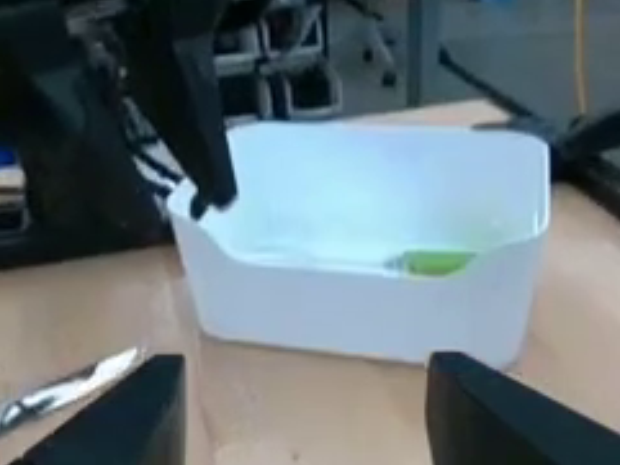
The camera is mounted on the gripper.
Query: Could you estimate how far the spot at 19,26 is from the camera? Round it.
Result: ~24 cm
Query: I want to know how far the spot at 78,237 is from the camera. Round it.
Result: ~56 cm
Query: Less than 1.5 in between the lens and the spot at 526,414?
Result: no
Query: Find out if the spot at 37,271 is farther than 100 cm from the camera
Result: no
